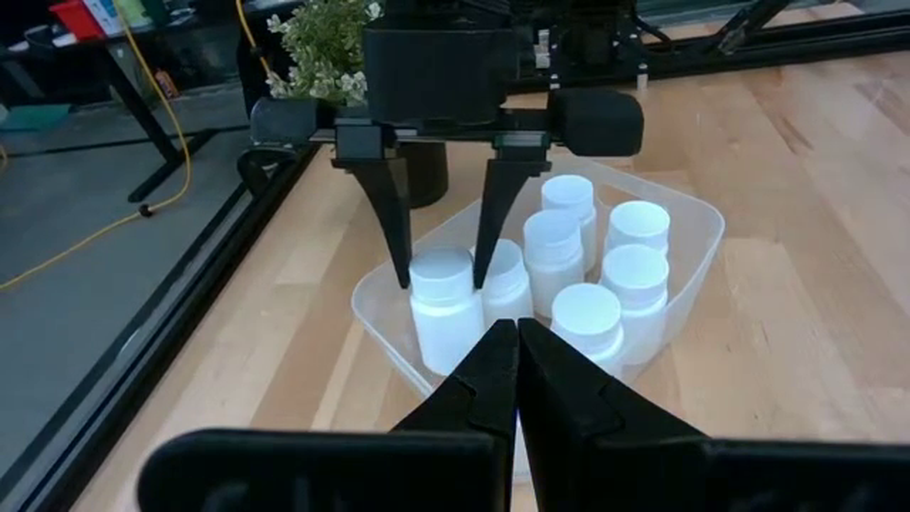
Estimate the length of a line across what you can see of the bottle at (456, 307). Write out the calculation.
Physical size ≈ 3.8 cm
Edges: (414, 316), (481, 303)
Size in the image = √((481 - 414)² + (316 - 303)²) = 68 px
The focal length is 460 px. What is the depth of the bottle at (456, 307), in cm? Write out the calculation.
Depth = focal length × physical size / size in the image = 460 × 3.8 / 68 = 25.7 cm
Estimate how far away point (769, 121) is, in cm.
46.4
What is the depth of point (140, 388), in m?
0.340
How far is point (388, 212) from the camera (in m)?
0.242
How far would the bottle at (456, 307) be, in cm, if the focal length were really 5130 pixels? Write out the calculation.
Depth = focal length × physical size / size in the image = 5130 × 3.8 / 68 = 286.7 cm
